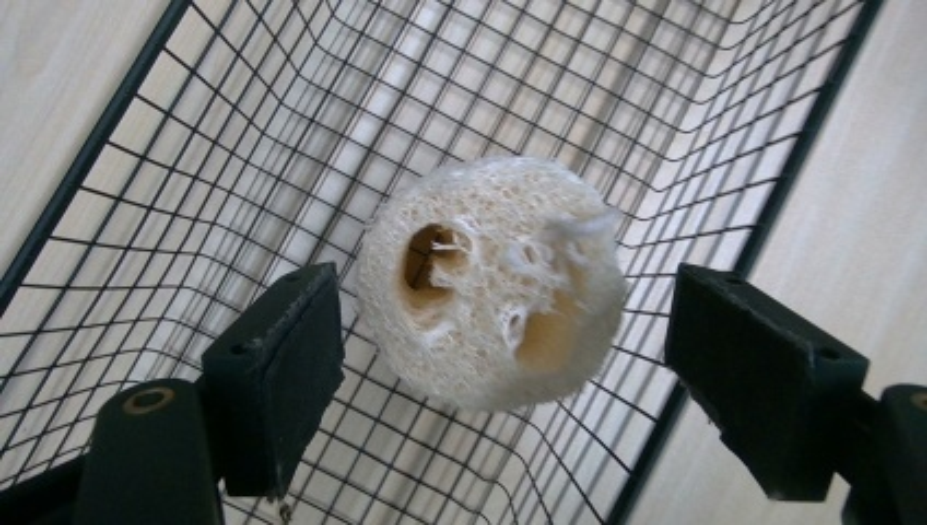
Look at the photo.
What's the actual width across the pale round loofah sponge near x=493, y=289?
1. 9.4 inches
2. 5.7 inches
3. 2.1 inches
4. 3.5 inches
3
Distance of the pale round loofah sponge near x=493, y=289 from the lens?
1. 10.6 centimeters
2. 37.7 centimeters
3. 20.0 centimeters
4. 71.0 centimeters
1
